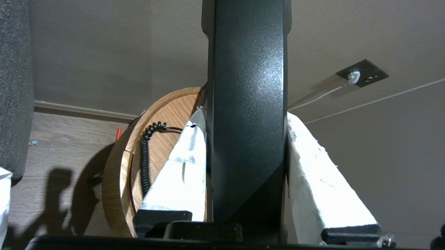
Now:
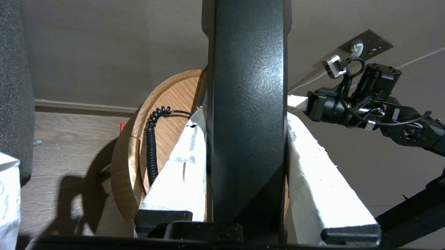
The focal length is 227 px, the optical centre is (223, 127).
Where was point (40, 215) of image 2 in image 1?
[28, 216]
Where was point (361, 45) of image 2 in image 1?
[357, 73]
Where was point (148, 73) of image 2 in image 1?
[149, 84]
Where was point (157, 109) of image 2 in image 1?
[153, 123]
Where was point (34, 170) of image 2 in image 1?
[27, 170]
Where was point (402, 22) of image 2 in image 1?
[397, 55]
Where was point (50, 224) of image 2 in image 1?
[37, 226]
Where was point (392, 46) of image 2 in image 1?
[388, 75]
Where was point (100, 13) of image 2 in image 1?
[106, 28]
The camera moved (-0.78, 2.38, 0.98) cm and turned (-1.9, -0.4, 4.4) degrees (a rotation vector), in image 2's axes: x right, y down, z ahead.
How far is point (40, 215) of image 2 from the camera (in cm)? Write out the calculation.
Same point in image 1: (28, 216)
Lens distortion: small
Corrected for the turn = (28, 216) rotated by (1.9, 0.4, -4.4) degrees = (40, 221)
Disparity in y = 221 - 215 = 6 px, too small to triangulate
Depth ≈ 67.1 cm
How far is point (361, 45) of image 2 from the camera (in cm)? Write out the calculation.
Same point in image 1: (357, 73)
Lens distortion: small
Corrected for the turn = (357, 73) rotated by (1.9, 0.4, -4.4) degrees = (356, 54)
Disparity in y = 54 - 45 = 9 px, too small to triangulate
Depth ≈ 64.8 cm
